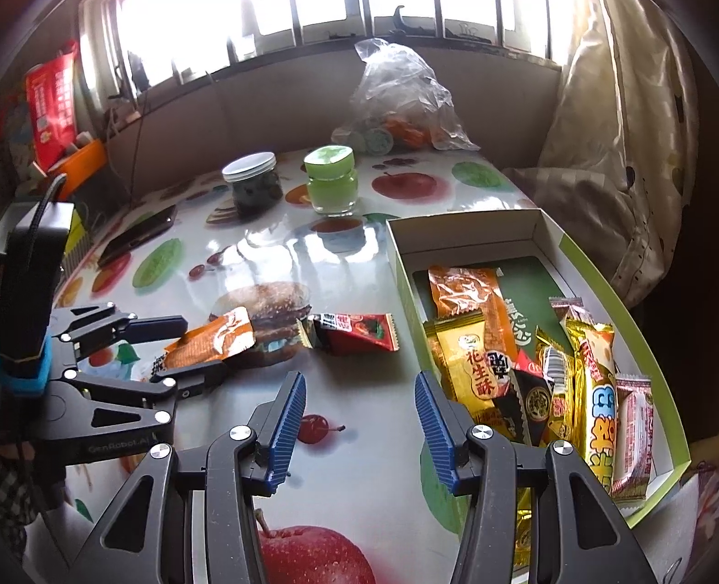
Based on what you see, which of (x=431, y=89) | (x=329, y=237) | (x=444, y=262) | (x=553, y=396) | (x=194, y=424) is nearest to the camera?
(x=553, y=396)

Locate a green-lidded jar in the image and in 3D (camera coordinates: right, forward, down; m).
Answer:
(332, 181), at (-0.028, 0.273, -0.114)

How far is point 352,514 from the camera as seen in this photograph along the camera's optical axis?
10.9 cm

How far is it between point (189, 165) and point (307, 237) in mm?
472

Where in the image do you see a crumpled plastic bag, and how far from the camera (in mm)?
(400, 98), 350 mm

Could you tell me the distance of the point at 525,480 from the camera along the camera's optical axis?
0.059m

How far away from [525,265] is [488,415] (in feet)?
0.492

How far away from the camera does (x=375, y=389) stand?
15.8 cm

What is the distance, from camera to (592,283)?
15.9 cm

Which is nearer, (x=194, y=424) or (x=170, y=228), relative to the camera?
(x=194, y=424)

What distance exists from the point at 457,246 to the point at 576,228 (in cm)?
39.0

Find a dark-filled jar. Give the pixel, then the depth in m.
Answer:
[254,185], 0.309 m

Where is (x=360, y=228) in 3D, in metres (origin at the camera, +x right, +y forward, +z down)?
(0.001, 0.274, -0.063)

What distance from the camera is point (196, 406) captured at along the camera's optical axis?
15.6cm

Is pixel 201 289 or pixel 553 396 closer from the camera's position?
pixel 553 396

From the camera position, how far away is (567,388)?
0.114m

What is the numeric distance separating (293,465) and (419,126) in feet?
1.469

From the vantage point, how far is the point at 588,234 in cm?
40.1

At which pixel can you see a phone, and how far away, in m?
(139, 234), 0.340 m

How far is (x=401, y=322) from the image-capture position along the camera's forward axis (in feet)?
0.622

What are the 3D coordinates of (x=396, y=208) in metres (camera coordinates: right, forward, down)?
(0.040, 0.297, -0.091)
